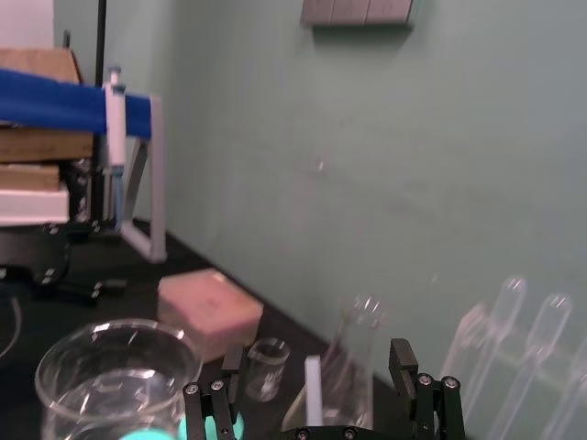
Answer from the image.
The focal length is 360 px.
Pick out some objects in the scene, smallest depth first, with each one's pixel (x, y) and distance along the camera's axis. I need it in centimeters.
- glass beaker: [113, 379]; 26.4 cm
- glass beaker: [346, 366]; 30.3 cm
- small glass beaker: [268, 357]; 39.9 cm
- pink box: [215, 313]; 43.2 cm
- plastic transfer pipette: [551, 320]; 54.6 cm
- white box: [16, 207]; 147.7 cm
- cardboard box: [27, 177]; 150.8 cm
- cardboard box: [16, 144]; 152.3 cm

